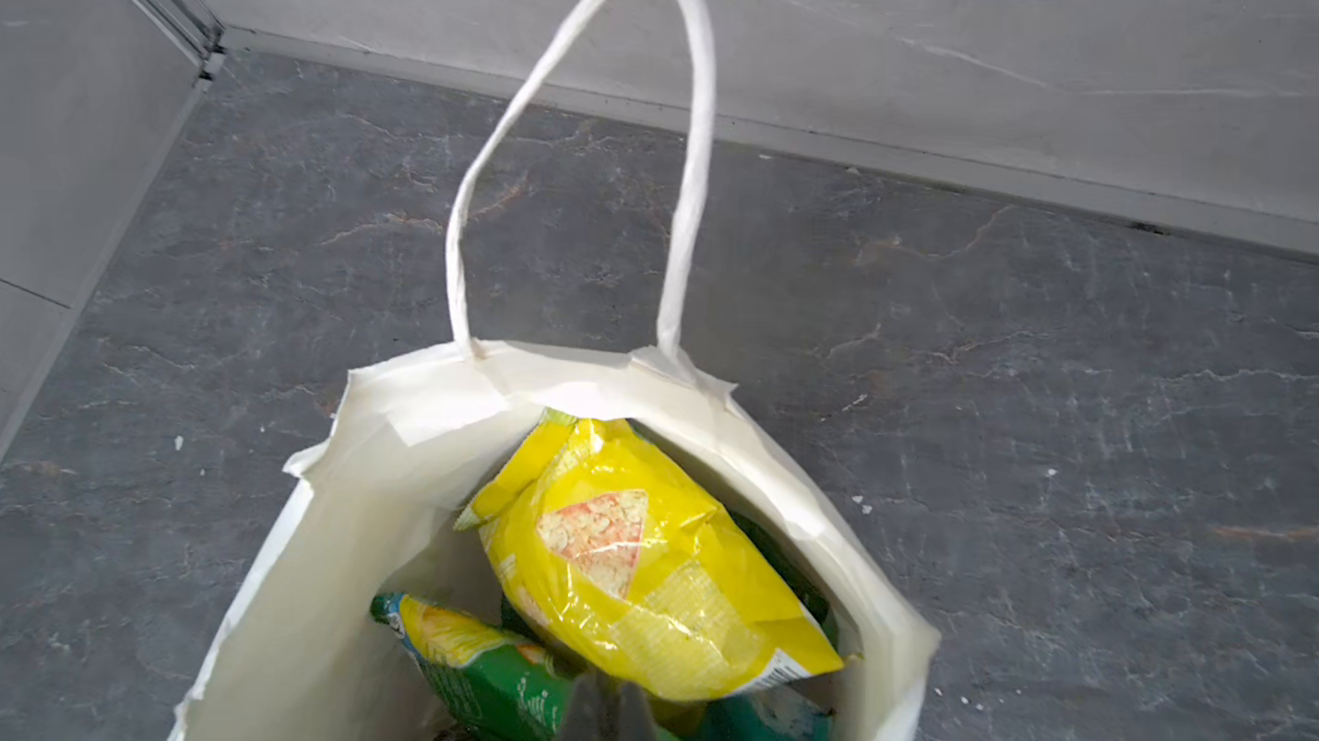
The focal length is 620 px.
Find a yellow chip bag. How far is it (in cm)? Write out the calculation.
Position in the image: (627, 566)
Opposite edges: (510, 460), (765, 686)
Apparent size = √((765 − 510)² + (686 − 460)²) = 341 px
Physical size ≈ 12.2 cm
Depth = focal length × physical size / apparent size = 620 × 12.2 / 341 = 22.2 cm
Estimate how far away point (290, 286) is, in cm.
49.9
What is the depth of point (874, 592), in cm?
14.8
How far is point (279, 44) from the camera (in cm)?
58.6
